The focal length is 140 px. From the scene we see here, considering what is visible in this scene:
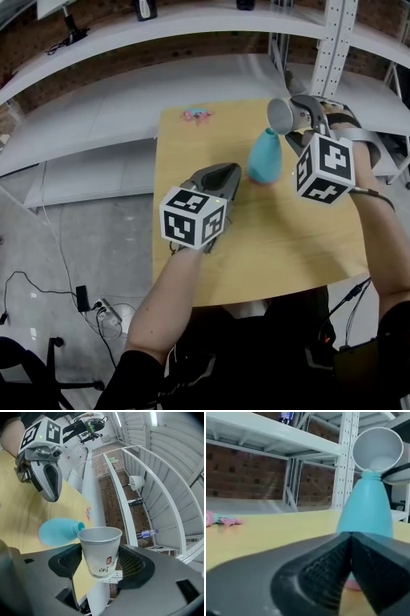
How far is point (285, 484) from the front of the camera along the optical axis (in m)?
1.089

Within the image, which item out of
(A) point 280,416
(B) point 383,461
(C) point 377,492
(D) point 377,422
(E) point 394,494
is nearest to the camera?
(C) point 377,492

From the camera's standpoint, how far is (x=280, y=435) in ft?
1.402

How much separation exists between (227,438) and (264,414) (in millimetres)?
400

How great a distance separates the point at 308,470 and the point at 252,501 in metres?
0.551

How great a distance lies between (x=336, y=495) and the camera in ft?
2.058

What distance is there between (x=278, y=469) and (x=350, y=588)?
3.525ft

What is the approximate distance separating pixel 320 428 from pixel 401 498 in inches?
67.82

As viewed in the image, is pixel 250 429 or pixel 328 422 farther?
pixel 328 422

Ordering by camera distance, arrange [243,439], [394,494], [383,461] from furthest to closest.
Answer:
[394,494], [243,439], [383,461]

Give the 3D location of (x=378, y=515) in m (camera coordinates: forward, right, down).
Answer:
(0.150, 0.079, 0.005)

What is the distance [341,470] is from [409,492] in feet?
3.366

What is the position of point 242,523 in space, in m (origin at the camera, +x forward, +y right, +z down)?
(0.344, -0.151, 0.028)

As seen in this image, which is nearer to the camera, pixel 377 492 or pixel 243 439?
pixel 377 492

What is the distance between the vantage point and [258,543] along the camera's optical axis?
0.269 meters

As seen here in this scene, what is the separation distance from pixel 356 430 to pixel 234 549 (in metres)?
0.704

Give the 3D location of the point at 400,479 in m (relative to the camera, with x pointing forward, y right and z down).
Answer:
(0.157, 0.122, -0.040)

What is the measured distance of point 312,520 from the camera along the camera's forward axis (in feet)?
1.392

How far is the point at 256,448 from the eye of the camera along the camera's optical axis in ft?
3.049

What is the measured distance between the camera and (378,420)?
2.864 feet

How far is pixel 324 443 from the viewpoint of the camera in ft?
1.700

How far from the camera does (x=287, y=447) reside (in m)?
0.715

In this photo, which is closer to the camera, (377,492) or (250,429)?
(377,492)
